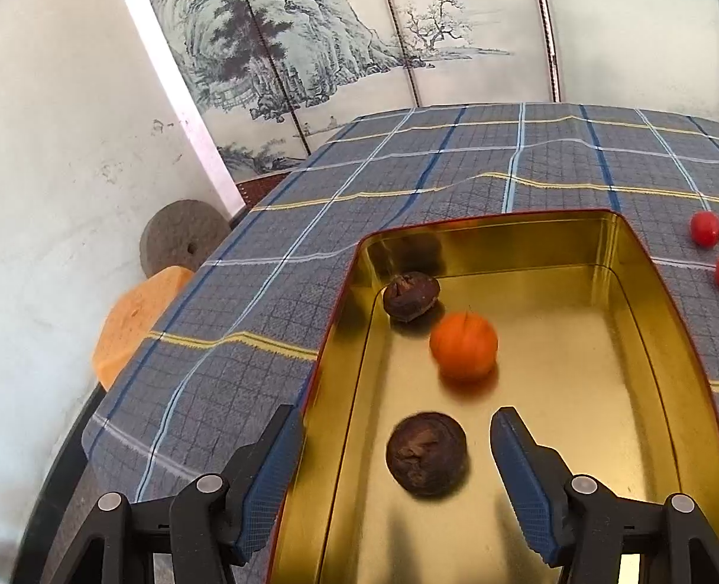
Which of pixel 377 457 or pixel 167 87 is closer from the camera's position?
pixel 377 457

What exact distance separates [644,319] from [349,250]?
0.234 m

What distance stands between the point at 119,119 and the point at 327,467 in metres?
1.661

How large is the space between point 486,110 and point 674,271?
445mm

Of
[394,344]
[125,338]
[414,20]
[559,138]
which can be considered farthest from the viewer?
[414,20]

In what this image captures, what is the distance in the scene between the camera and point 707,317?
0.154 meters

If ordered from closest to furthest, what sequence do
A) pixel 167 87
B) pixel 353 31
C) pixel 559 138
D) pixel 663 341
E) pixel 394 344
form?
pixel 663 341 < pixel 394 344 < pixel 559 138 < pixel 353 31 < pixel 167 87

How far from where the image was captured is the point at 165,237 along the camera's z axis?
1.381m

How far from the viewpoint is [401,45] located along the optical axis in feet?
3.163

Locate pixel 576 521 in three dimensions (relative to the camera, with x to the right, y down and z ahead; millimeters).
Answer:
(46, 49, 56)

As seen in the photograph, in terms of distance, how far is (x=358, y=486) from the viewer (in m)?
0.167

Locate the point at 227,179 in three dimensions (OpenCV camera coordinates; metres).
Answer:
(-0.666, -0.562, 1.672)

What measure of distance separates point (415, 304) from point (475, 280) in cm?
5.2

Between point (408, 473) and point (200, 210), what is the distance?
5.371 ft

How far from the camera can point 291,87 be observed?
121.3 centimetres

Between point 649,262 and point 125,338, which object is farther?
point 125,338

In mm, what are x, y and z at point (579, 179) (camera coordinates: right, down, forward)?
(217, -117, 303)

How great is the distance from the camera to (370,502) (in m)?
0.160

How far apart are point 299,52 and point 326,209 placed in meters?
1.050

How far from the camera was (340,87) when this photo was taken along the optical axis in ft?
3.778

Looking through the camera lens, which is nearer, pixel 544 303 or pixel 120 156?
pixel 544 303

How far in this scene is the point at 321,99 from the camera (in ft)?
3.982

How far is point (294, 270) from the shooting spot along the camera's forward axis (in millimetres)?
331
